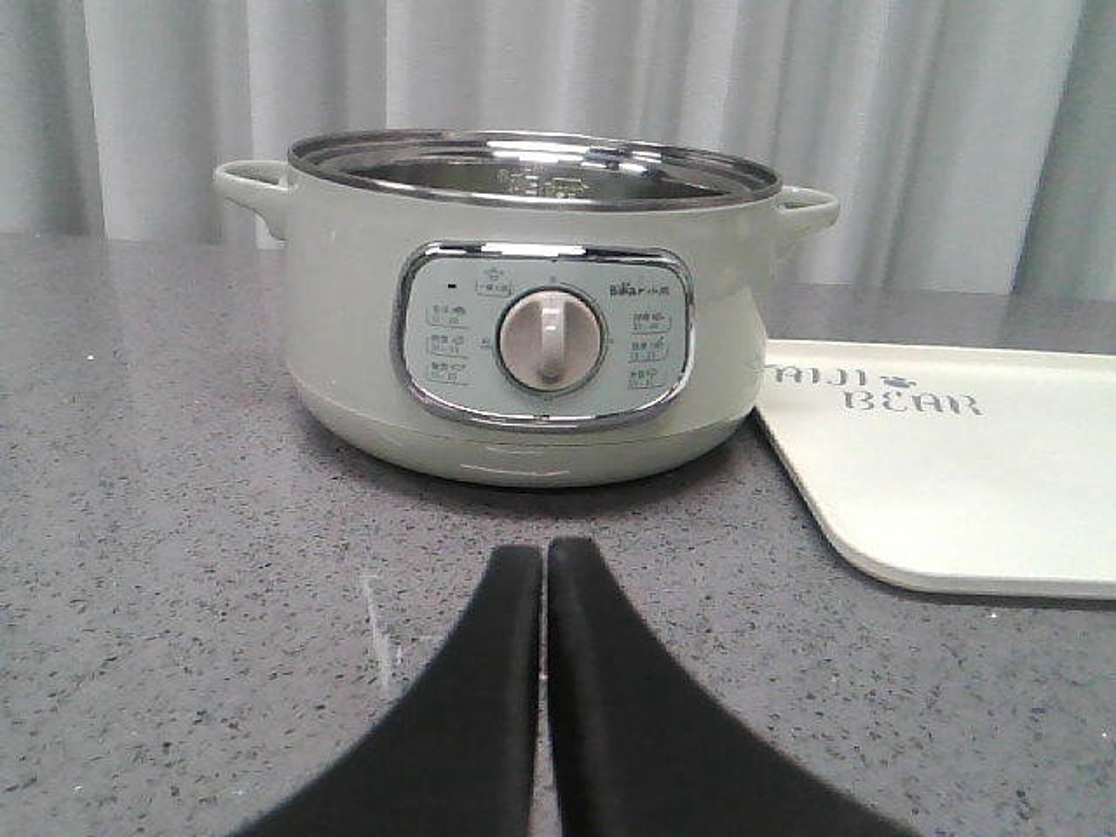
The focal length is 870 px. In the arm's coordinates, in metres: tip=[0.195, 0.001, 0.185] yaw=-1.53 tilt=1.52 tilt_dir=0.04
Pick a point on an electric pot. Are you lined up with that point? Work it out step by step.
Electric pot: at (520, 309)
Spot straight below the gripper: below the image
Offset right in the image ≈ -0.002 m
Offset up in the image ≈ 0.204 m
Image right, in the arm's axes = (cos(yaw), sin(yaw)) = (cos(-1.53), sin(-1.53)) = (0.041, -0.999)
Image up, in the arm's axes = (-sin(yaw), cos(yaw)) = (0.999, 0.041)
Move = offset right * image right + offset up * image up = -0.002 * (0.041, -0.999) + 0.204 * (0.999, 0.041) = (0.204, 0.010) m
Target = tip + move = (0.195, 0.001) + (0.204, 0.010) = (0.399, 0.011) m
Length of the move = sqrt(0.204^2 + 0.010^2) = 0.204 m
Lined up (within 0.02 m)? 0.204 >= 0.02, so no
